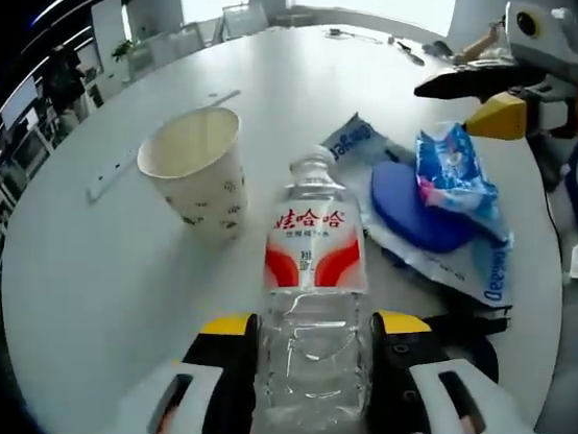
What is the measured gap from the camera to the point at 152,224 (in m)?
0.178

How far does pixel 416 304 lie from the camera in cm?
12.7

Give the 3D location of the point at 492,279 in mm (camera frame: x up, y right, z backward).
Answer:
(-48, 155, -111)

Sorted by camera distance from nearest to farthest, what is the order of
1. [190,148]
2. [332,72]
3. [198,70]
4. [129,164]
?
1. [190,148]
2. [129,164]
3. [332,72]
4. [198,70]

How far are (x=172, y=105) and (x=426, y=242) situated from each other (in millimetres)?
431

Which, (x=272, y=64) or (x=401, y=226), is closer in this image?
(x=401, y=226)

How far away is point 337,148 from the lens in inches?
7.65

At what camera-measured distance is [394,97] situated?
0.310 metres

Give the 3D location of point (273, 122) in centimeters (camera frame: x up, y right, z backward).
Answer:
(11.7, -2.1, -25.9)

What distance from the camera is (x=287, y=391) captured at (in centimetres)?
7.5

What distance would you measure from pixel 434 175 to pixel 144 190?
0.967 feet

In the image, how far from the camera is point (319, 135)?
0.238 metres

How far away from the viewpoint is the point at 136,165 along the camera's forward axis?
0.235 meters

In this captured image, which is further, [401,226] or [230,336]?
[401,226]

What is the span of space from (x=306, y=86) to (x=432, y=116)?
219mm

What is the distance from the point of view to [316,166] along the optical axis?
134 millimetres

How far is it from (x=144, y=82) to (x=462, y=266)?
0.853 metres

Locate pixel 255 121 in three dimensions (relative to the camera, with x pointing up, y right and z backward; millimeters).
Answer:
(121, -45, -263)

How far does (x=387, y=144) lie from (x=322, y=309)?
18.3 cm

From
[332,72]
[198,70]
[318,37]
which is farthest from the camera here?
[318,37]

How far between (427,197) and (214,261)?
0.169 metres

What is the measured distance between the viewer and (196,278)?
148mm

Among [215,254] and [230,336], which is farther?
[215,254]
